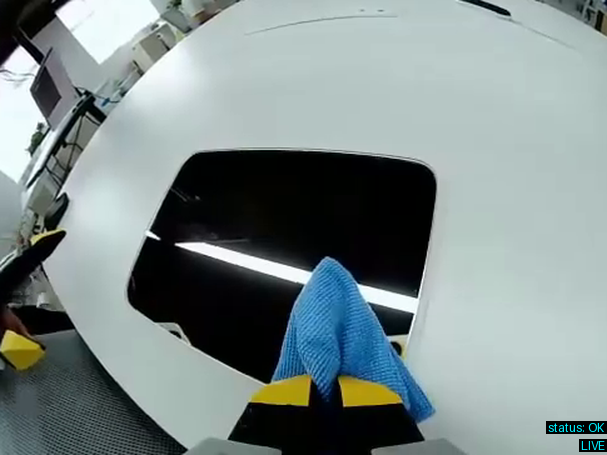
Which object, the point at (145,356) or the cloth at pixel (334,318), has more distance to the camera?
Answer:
point at (145,356)
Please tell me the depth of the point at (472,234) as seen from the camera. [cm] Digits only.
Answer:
13.2
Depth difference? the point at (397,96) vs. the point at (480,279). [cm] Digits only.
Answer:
8.4
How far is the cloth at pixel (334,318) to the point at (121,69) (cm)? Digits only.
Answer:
450.0
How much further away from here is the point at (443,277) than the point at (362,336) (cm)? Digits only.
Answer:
2.4
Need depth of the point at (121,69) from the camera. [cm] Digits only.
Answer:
268.5
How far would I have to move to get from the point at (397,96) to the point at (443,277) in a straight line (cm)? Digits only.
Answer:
16.3
